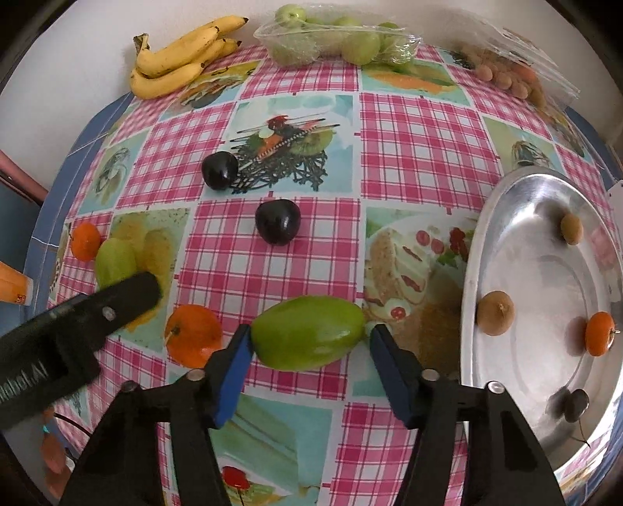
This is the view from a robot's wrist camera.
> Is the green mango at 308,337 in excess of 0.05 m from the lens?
Yes
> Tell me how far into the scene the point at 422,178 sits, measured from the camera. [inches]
Approximately 5.9 in
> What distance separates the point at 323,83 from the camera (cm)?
Approximately 18.9 cm
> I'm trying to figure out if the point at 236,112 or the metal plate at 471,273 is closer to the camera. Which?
The metal plate at 471,273
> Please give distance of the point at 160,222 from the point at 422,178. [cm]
Approximately 21.0 cm
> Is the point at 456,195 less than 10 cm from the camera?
No
